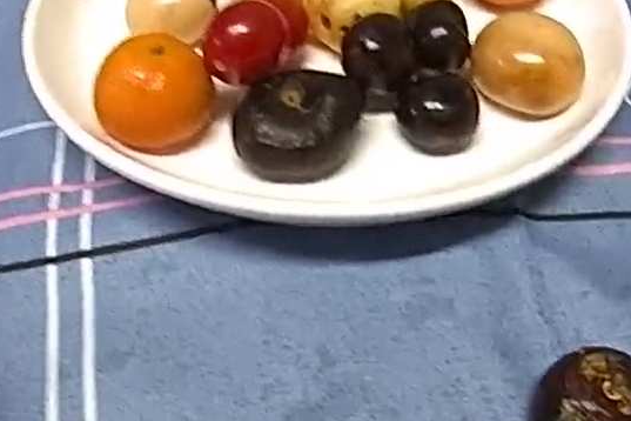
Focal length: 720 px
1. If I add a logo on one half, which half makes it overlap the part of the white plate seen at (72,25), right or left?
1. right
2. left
2
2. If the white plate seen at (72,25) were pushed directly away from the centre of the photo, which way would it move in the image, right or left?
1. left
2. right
1
